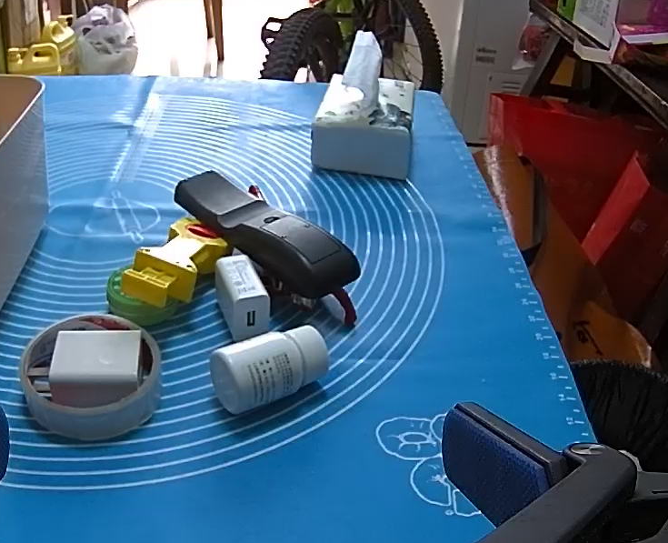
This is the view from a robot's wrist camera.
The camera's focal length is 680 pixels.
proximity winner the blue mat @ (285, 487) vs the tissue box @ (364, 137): the blue mat
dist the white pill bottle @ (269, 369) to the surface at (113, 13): 198.1 cm
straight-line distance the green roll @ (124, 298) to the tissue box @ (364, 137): 28.4 cm
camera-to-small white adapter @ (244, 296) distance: 40.8 cm
